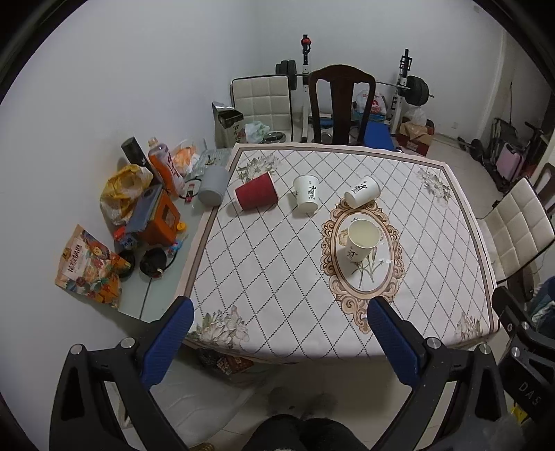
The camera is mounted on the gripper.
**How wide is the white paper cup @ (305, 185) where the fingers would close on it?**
About 5.9 cm.

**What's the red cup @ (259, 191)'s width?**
About 10.5 cm.

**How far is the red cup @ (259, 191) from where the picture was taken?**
About 55.9 cm.

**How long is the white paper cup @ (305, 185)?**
About 10.6 cm.

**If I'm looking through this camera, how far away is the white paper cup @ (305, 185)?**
About 55.9 cm.

